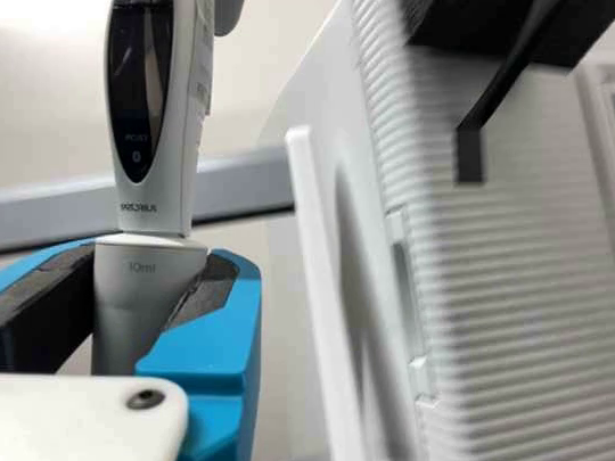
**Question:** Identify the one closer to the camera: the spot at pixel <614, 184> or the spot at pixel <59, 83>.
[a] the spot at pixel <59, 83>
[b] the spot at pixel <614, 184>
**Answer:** [b]

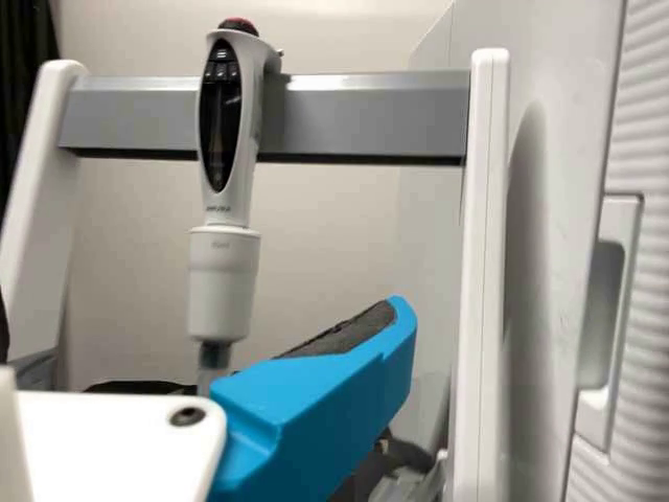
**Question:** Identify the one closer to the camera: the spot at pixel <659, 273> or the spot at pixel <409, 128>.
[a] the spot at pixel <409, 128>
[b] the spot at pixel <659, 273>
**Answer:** [b]

